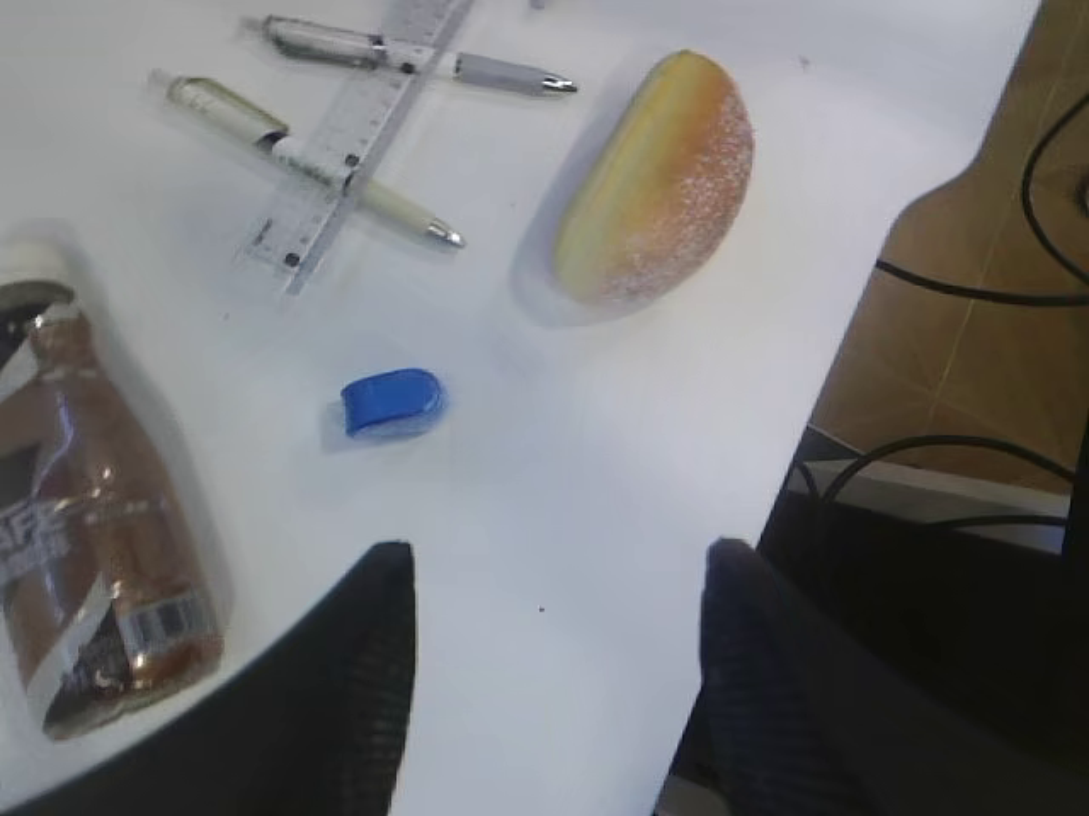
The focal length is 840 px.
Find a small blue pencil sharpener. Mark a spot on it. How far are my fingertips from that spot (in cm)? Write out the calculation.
Where the fingertips would meet: pixel (561, 600), depth: about 12.0 cm
Small blue pencil sharpener: pixel (392, 403), depth: about 30.8 cm
Forward = object depth - fingertip depth = 30.8 - 12.0 = 18.8 cm
Right of the fingertips: about -5.9 cm
Down from the fingertips: about -2.3 cm
Total distance = sqrt(forward^2 + right^2 + down^2) = sqrt(18.8^2 + (-5.9)^2 + (-2.3)^2) = 19.8 cm
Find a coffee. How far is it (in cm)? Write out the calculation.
Position in the image: (94, 526)
Opposite edges: (23, 312), (138, 709)
Size in pixels = sqrt((138 - 23)^2 + (709 - 312)^2) = 413 px
Actual size: about 13.9 cm
Distance from the camera = focal length * actual size / size in pixels = 840 * 13.9 / 413 = 28.3 cm
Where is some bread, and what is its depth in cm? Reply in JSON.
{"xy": [655, 181], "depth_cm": 32.1}
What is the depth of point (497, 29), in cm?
39.2
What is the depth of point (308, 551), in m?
0.326
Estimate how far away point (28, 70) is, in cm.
35.6
